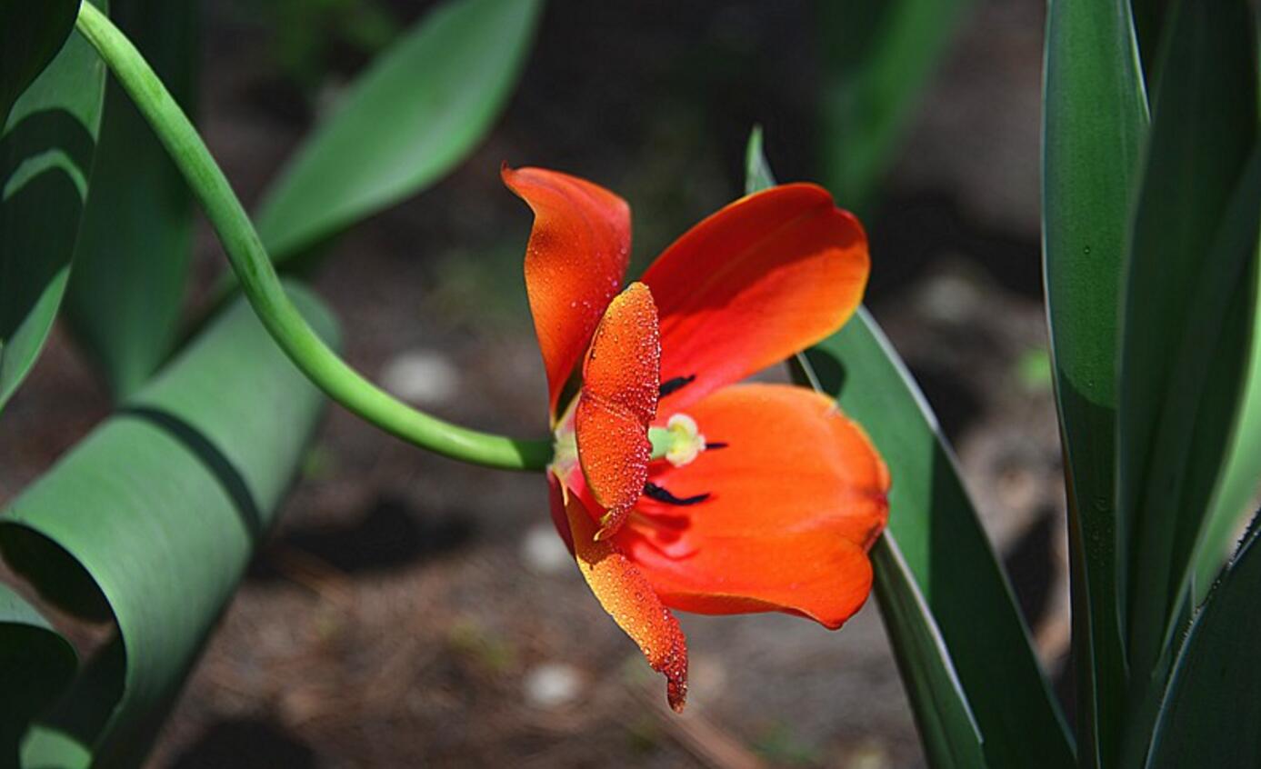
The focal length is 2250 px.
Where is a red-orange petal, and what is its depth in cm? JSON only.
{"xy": [766, 511], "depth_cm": 43.3}
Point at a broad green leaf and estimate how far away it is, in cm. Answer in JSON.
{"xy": [937, 565], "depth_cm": 46.1}
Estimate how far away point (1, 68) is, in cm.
39.9
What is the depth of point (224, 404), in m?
0.524
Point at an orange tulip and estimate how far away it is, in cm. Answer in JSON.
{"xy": [688, 420], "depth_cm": 44.2}
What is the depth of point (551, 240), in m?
0.405
